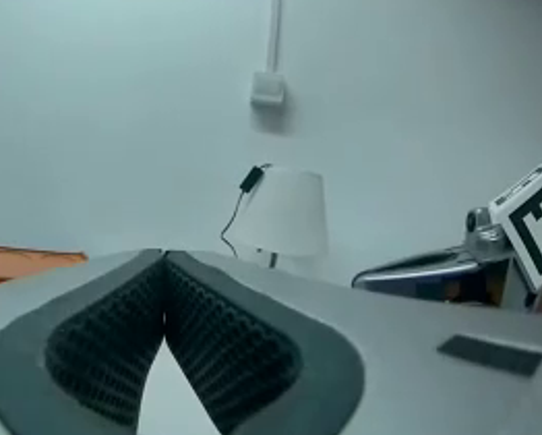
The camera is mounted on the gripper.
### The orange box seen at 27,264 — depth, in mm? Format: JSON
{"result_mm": 513}

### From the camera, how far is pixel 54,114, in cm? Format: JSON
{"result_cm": 78}

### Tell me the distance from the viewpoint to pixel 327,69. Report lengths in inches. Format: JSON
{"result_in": 34}

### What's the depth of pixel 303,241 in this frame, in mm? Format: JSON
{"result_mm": 689}

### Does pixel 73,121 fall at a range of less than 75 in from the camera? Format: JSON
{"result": true}

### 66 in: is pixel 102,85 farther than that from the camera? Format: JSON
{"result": false}

